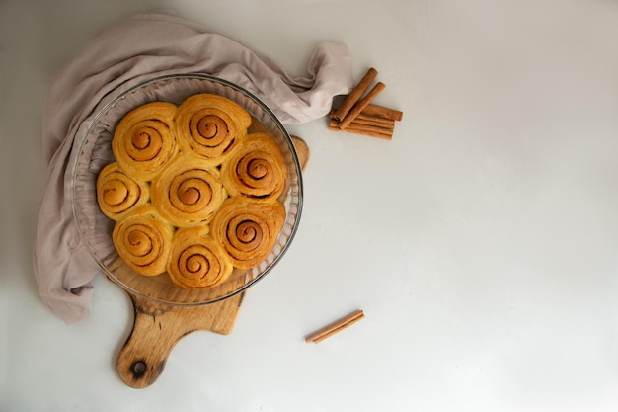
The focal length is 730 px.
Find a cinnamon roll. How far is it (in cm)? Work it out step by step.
Position in the image: (145, 139)
Edges: (131, 175), (161, 102)
Span in pixels = √((161 - 131)² + (175 - 102)²) = 79 px
Real span ≈ 8.9 cm
Distance = focal length · real span / span in pixels = 730 · 8.9 / 79 = 82.2 cm
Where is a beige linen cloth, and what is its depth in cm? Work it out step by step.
Position in the image: (131, 68)
Edges: (34, 252), (330, 41)
Span in pixels = √((330 - 34)² + (252 - 41)²) = 364 px
Real span ≈ 44.6 cm
Distance = focal length · real span / span in pixels = 730 · 44.6 / 364 = 89.4 cm
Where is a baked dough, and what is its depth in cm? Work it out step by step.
Position in the image: (193, 191)
Edges: (170, 104), (217, 284)
Span in pixels = √((217 - 170)² + (284 - 104)²) = 186 px
Real span ≈ 21.1 cm
Distance = focal length · real span / span in pixels = 730 · 21.1 / 186 = 82.8 cm
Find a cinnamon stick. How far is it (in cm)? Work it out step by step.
Position in the image: (365, 130)
Edges: (329, 126), (392, 134)
Span in pixels = √((392 - 329)² + (134 - 126)²) = 64 px
Real span ≈ 8.3 cm
Distance = focal length · real span / span in pixels = 730 · 8.3 / 64 = 94.7 cm
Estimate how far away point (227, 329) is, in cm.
94.5
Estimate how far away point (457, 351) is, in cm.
99.6
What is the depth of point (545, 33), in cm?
97.6
